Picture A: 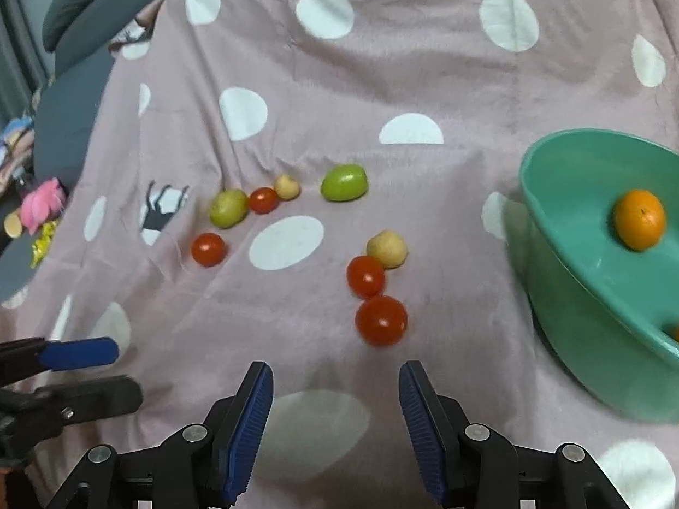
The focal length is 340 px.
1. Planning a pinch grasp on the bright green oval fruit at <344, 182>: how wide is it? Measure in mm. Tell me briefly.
Best guess: 45 mm.
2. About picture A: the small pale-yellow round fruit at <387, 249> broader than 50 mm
No
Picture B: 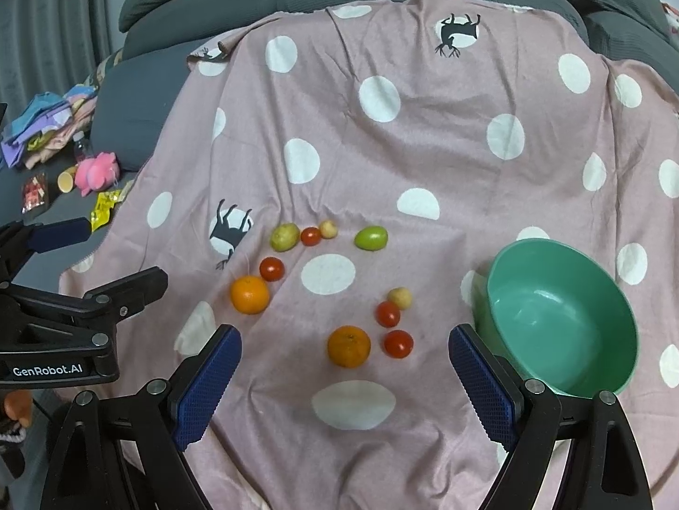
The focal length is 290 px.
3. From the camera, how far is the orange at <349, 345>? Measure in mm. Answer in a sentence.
It's about 252 mm away.
